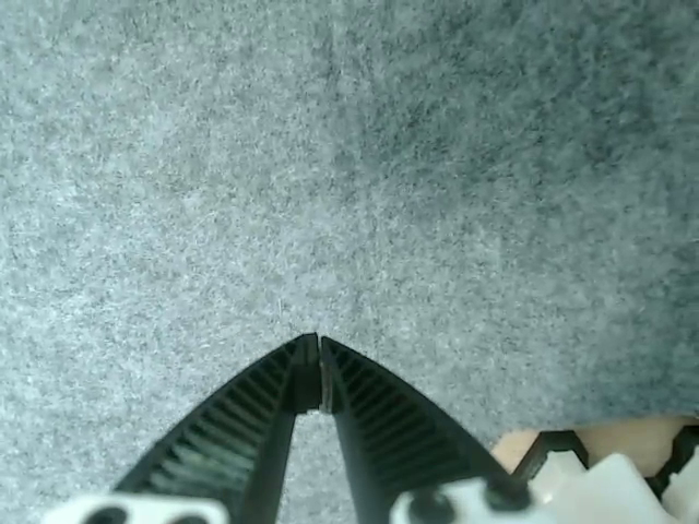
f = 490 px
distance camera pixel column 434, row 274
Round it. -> About 0.18 m.
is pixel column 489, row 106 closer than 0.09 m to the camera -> Nope.
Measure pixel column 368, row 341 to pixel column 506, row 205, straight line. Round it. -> About 0.07 m.
